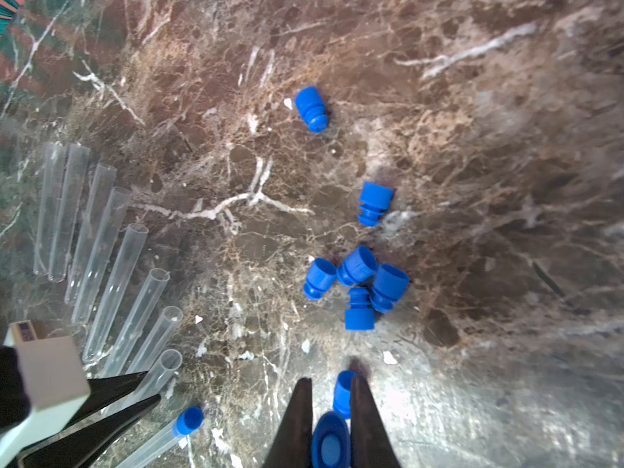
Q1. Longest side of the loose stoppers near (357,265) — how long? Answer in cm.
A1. 2.2 cm

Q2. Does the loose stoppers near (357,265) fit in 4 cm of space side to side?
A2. yes

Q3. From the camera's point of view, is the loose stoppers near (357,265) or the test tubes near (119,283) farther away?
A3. the test tubes

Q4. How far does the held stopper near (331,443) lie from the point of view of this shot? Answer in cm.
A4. 7.1 cm

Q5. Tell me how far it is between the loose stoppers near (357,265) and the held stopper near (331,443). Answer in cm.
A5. 7.5 cm

